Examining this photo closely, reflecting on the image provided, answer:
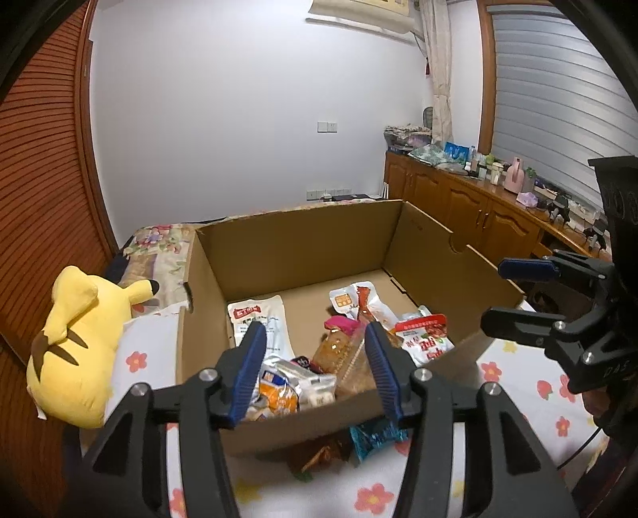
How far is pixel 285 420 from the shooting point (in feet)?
0.379

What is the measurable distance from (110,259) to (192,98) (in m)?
1.317

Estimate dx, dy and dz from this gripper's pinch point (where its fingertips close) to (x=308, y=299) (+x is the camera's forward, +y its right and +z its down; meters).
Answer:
(0.226, -0.012, 0.016)

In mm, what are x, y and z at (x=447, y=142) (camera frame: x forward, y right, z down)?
(1661, 1102, -1025)

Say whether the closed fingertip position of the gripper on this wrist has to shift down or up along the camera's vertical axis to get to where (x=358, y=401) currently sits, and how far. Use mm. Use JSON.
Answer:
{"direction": "down", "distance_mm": 48}

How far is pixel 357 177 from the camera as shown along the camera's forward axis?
2167mm

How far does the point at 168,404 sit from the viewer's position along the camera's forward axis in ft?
0.198

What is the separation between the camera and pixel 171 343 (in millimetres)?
279

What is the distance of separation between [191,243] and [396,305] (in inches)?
11.45

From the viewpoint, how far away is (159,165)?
5.039 ft

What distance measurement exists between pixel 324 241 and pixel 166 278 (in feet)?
2.430

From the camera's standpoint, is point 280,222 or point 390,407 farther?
point 280,222

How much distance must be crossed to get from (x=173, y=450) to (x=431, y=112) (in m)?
2.586

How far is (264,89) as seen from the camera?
4.873 ft

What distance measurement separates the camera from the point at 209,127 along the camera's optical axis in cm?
152.5

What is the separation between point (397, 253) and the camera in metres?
0.380

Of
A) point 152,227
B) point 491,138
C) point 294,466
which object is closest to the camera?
point 294,466

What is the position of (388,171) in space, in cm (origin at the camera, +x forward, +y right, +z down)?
(213.4, 67.4, -88.1)

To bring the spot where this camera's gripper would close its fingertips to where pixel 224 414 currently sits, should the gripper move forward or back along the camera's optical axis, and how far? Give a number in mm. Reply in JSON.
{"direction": "back", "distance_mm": 70}

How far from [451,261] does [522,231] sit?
3.896 ft

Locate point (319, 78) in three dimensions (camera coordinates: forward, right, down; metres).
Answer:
(1.547, 0.025, -1.488)

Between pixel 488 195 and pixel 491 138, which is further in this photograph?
pixel 491 138

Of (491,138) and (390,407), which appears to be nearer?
(390,407)

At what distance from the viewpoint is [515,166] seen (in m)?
1.077

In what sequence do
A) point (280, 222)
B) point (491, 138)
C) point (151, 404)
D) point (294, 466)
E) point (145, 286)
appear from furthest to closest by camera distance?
point (491, 138), point (145, 286), point (280, 222), point (294, 466), point (151, 404)

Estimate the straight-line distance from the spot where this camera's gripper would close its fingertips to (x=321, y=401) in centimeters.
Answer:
10.7

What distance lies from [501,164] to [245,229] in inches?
70.66
